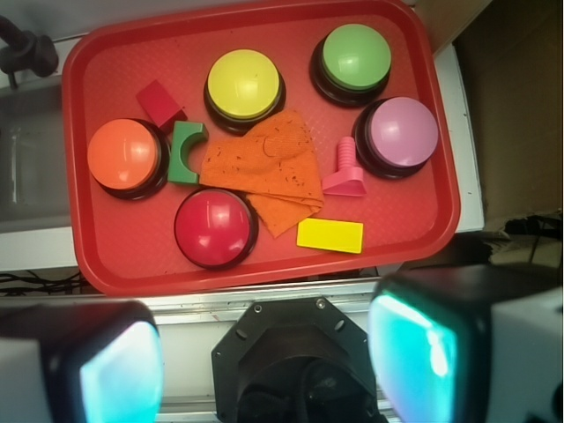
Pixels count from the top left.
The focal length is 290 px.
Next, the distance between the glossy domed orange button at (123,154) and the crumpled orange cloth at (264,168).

The distance is about 137 millimeters.

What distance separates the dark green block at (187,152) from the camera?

Roughly 296 millimeters from the viewpoint.

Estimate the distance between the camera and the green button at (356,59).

Depth: 286 millimeters.

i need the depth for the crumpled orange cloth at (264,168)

About 286 millimeters.

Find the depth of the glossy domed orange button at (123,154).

About 276 millimeters.

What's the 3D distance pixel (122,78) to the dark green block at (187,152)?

Looks like 121 millimeters.

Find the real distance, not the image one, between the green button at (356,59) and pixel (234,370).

The distance is about 326 millimeters.

